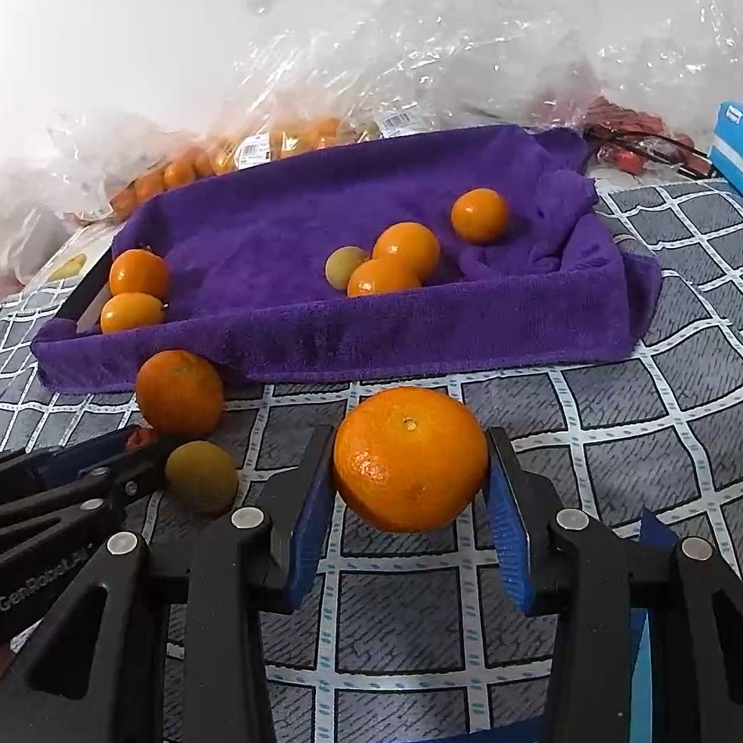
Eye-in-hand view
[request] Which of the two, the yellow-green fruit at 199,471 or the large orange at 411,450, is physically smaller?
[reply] The yellow-green fruit.
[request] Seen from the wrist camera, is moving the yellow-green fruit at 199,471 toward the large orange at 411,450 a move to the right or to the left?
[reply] Right.
